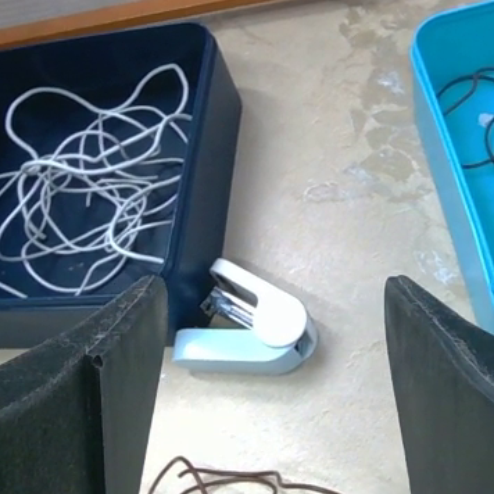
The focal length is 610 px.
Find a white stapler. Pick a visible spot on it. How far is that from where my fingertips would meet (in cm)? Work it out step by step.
Where the fingertips would meet: pixel (273, 288), depth ≈ 15.0 cm
White stapler: pixel (267, 347), depth ≈ 27.9 cm
Ahead = object depth - fingertip depth = 27.9 - 15.0 = 12.9 cm
Right of the fingertips ≈ -0.5 cm
Down from the fingertips ≈ 4.1 cm
Total distance = sqrt(ahead^2 + right^2 + down^2) = sqrt(12.9^2 + (-0.5)^2 + 4.1^2) = 13.5 cm
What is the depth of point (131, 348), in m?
0.111
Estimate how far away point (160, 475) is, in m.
0.282
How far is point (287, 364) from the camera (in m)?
0.286
